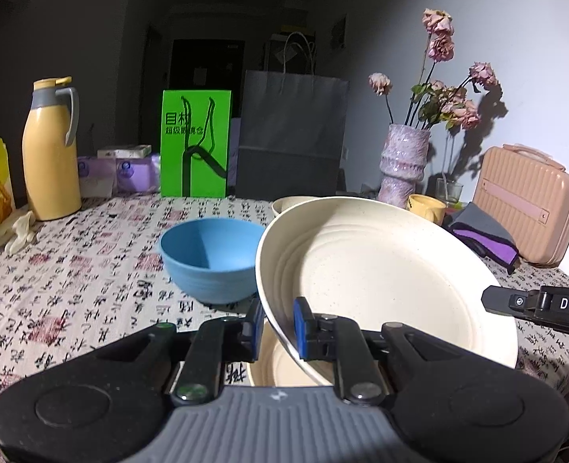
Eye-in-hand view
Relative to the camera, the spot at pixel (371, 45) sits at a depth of 1633 mm.
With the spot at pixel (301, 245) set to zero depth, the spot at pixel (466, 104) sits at 382 mm.
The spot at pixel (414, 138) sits 719 mm from the camera.
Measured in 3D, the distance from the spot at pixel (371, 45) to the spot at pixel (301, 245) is 1975 mm.
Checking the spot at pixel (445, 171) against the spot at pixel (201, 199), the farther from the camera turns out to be the spot at pixel (445, 171).
